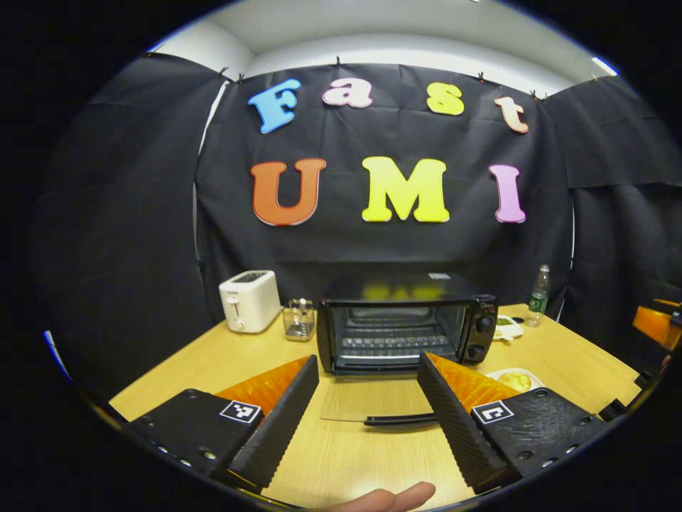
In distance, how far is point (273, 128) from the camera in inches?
30.05

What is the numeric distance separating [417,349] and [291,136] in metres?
0.903

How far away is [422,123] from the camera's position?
28.83 inches

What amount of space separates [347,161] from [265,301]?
0.606 meters

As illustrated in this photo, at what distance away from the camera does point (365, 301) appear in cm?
35.2

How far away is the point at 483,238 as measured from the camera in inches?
28.98

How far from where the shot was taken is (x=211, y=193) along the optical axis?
782 mm

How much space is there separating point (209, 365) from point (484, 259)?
96.3 centimetres

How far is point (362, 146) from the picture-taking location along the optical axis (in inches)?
29.98

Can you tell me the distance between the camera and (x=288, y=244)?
0.821m

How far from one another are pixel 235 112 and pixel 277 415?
1.150 m

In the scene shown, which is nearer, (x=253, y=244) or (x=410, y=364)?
(x=410, y=364)

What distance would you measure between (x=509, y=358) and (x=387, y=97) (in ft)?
3.650

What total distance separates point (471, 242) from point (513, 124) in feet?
2.406

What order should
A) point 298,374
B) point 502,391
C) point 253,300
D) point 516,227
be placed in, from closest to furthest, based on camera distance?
point 502,391 → point 298,374 → point 253,300 → point 516,227

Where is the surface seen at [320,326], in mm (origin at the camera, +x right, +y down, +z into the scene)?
(-37, 133, 366)

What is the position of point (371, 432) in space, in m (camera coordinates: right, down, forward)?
(0.031, 0.293, 0.235)

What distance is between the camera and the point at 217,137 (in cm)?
74.9

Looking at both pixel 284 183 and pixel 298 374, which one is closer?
pixel 298 374

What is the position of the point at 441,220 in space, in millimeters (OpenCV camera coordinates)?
(369, -154, 773)

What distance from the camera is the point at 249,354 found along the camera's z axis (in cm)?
45.3

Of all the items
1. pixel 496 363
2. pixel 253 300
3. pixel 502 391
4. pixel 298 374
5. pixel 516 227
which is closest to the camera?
pixel 502 391
